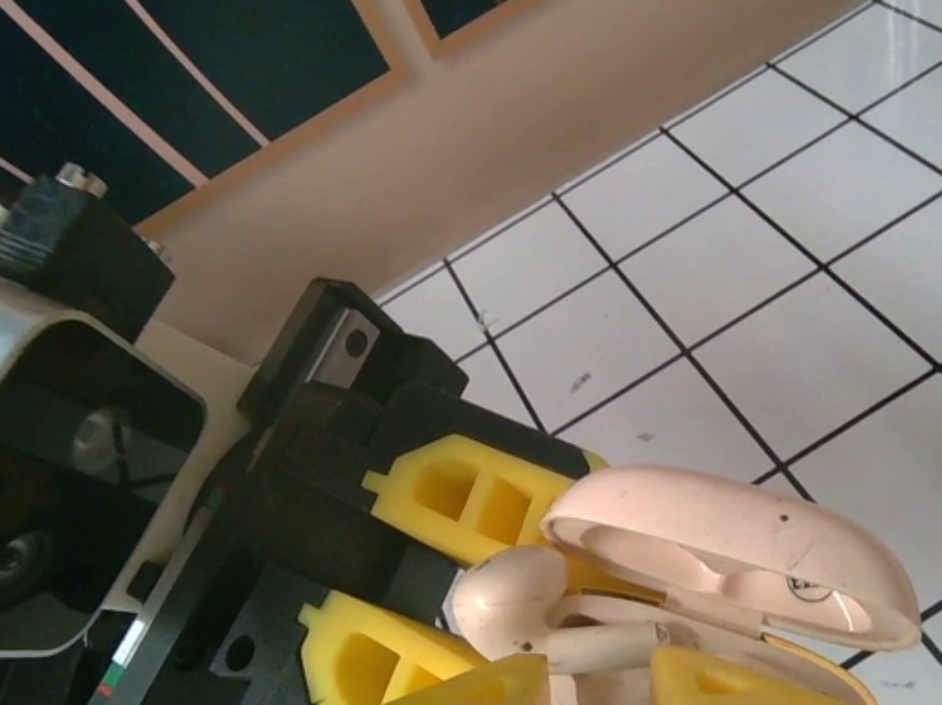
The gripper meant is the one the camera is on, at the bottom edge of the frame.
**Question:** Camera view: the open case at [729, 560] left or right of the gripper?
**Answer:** right

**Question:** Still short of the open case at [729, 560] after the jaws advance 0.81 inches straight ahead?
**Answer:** no

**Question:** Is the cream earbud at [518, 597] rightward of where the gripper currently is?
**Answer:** no

